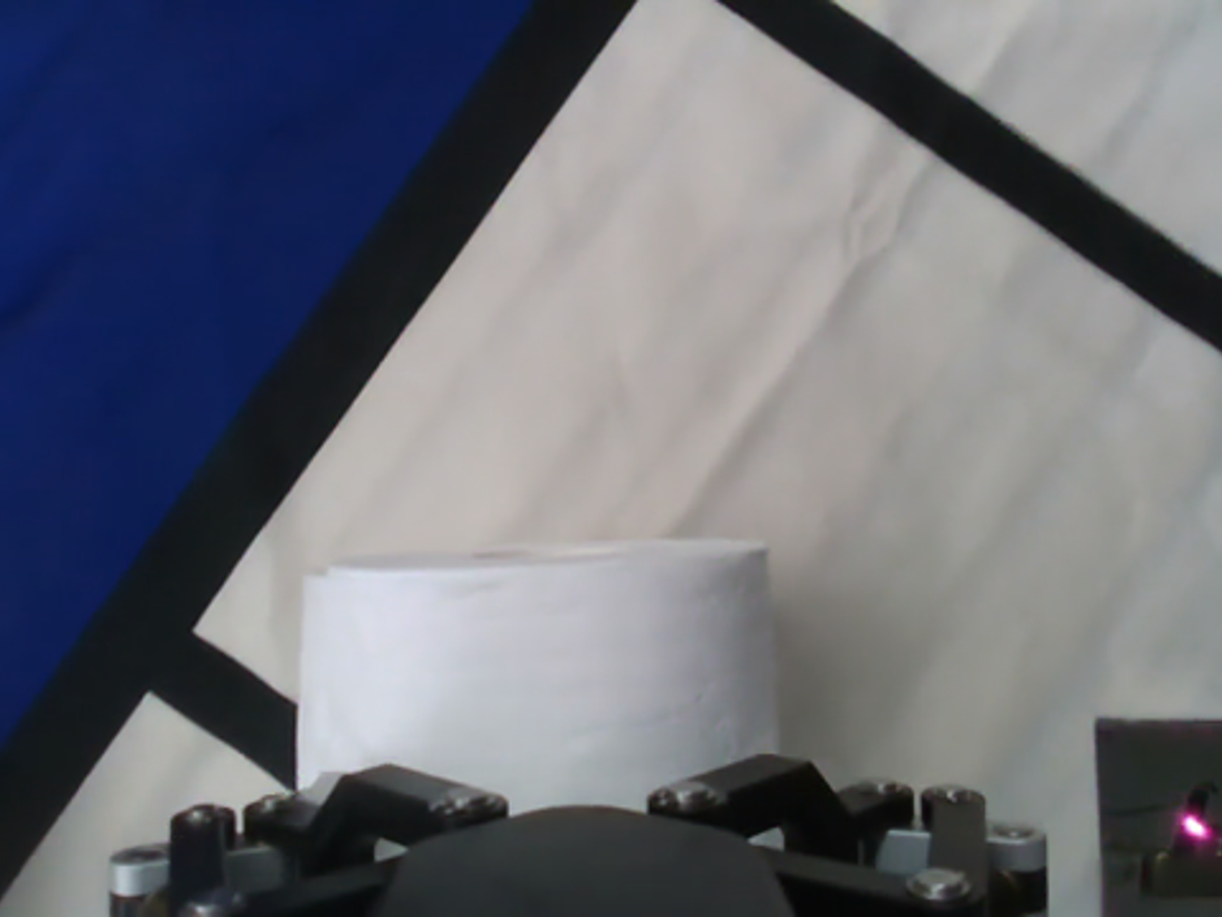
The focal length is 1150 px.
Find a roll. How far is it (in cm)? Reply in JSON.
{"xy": [548, 673], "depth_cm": 23.7}
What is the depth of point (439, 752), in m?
0.239
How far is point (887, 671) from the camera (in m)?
0.346
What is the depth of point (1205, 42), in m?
0.359
